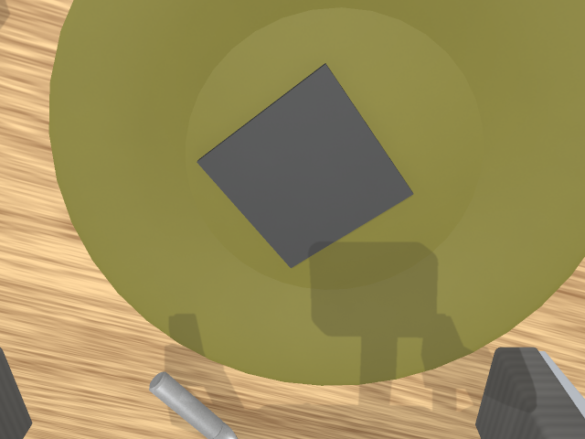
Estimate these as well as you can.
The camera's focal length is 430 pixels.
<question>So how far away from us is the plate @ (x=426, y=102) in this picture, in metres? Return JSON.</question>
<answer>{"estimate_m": 0.163}</answer>
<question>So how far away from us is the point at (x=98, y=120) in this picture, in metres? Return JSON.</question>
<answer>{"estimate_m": 0.158}</answer>
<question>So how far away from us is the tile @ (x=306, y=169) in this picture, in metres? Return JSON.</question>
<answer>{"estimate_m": 0.174}</answer>
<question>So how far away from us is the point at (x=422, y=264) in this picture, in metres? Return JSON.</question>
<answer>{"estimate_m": 0.196}</answer>
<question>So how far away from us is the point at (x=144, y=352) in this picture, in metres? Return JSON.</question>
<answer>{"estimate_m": 0.233}</answer>
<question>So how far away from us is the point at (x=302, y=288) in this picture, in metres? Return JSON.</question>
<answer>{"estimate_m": 0.205}</answer>
